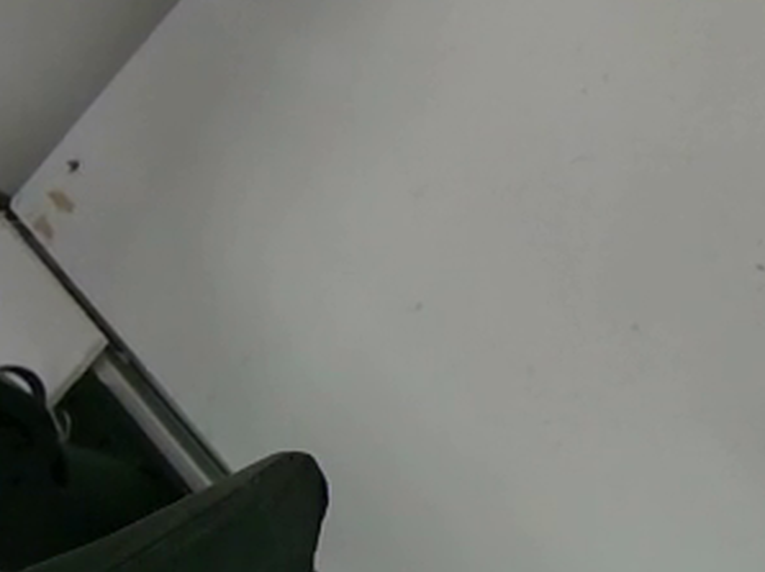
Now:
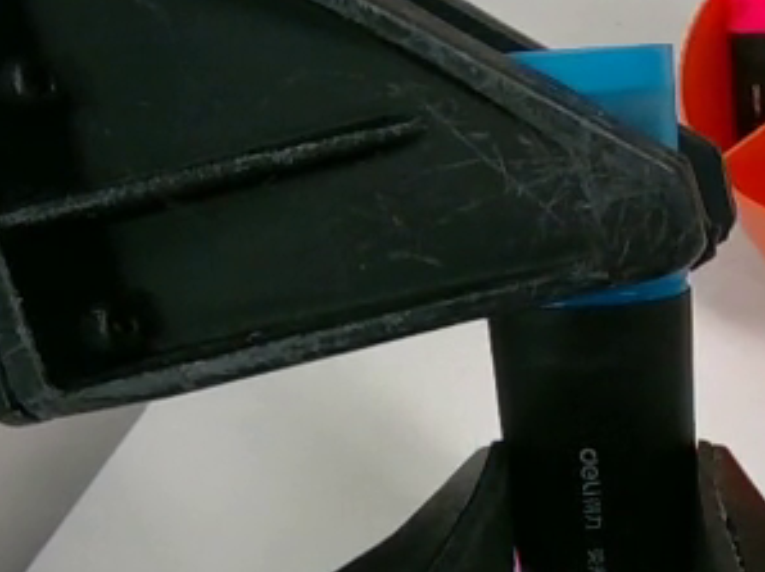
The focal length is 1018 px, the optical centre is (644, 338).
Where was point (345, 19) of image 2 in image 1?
out of view
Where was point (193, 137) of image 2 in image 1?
out of view
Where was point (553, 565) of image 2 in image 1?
moved
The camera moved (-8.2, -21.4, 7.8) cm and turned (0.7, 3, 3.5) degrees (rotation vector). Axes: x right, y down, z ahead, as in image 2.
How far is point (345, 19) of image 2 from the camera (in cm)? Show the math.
Match in image 1: out of view, so can't triangulate
Depth ≈ 11.7 cm
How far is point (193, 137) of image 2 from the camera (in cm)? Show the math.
Match in image 1: out of view, so can't triangulate
Depth ≈ 12.1 cm
